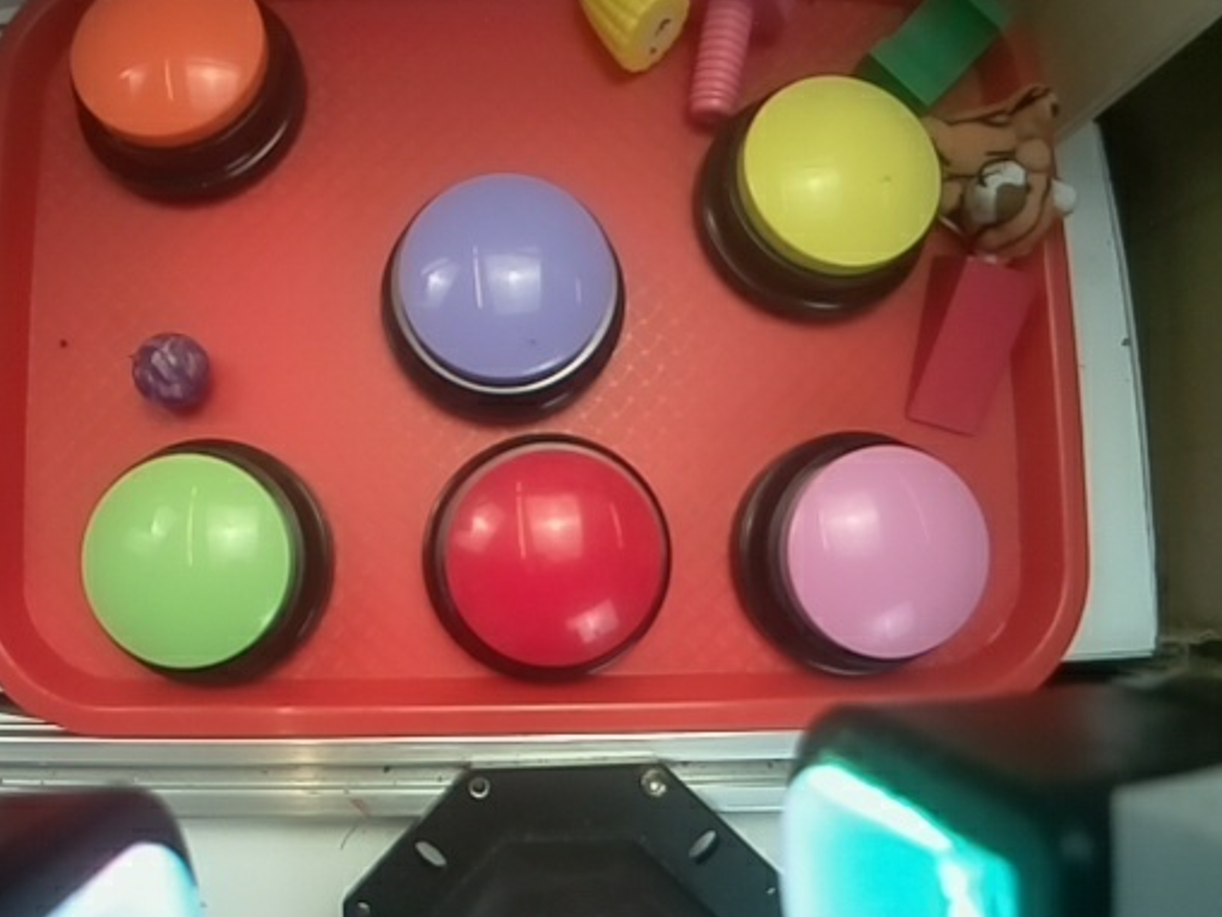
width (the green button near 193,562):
7.1 centimeters
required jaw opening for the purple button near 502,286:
7.5 centimeters
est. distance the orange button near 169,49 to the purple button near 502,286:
14.2 centimeters
